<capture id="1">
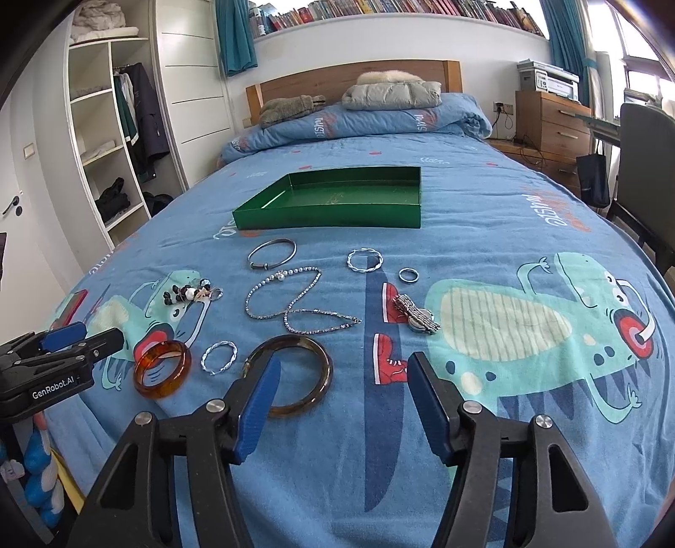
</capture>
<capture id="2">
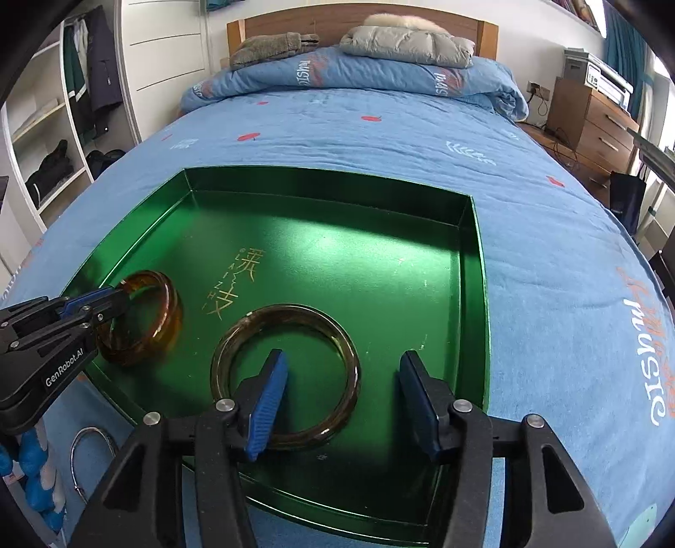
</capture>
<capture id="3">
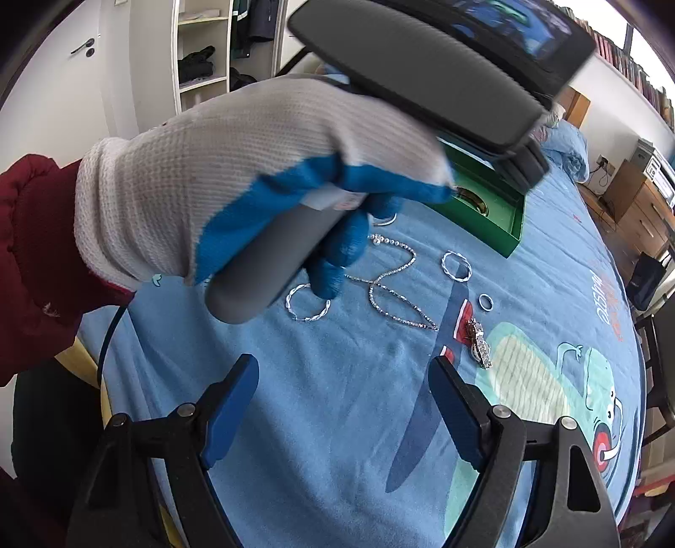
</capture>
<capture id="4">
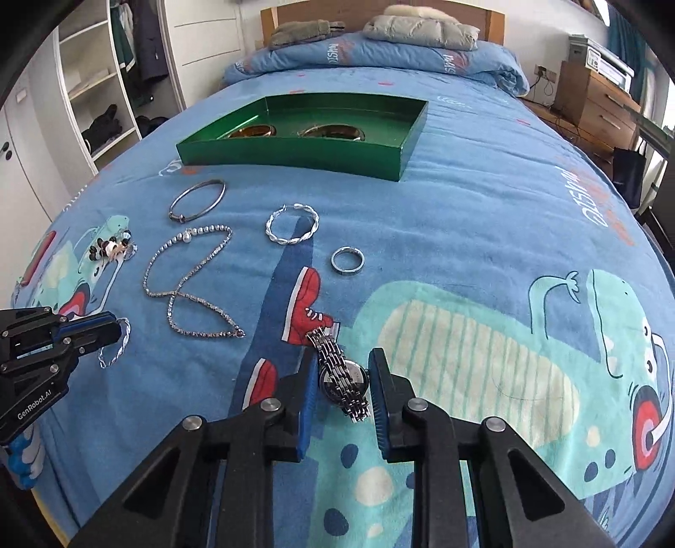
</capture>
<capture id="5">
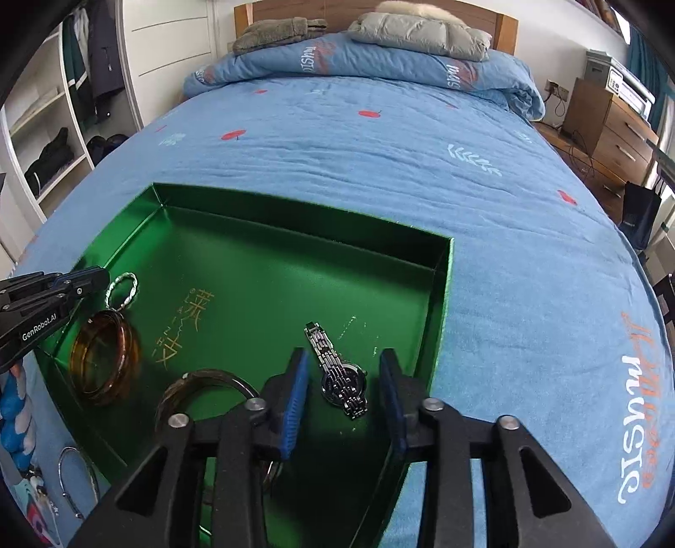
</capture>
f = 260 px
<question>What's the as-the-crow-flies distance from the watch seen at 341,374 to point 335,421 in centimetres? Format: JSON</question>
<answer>{"estimate_cm": 2.6}</answer>
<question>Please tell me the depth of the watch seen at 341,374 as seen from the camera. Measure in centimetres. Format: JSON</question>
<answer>{"estimate_cm": 12.9}</answer>
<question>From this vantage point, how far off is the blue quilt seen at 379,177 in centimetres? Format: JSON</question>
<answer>{"estimate_cm": 27.1}</answer>
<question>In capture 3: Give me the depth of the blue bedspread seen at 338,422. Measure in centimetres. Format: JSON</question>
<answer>{"estimate_cm": 18.1}</answer>
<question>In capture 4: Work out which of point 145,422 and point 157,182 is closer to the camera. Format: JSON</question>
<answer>{"estimate": "point 145,422"}</answer>
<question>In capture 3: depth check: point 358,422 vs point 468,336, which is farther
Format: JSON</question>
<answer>{"estimate": "point 468,336"}</answer>
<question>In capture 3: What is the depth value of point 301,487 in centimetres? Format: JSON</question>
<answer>{"estimate_cm": 14.7}</answer>
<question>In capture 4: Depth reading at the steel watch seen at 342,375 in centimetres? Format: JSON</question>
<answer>{"estimate_cm": 11.2}</answer>
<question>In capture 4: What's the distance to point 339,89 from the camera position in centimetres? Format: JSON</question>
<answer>{"estimate_cm": 51.4}</answer>
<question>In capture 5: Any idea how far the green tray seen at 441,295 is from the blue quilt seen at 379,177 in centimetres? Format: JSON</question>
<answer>{"estimate_cm": 18.4}</answer>
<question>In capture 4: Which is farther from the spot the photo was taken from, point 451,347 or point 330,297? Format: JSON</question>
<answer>{"estimate": "point 330,297"}</answer>
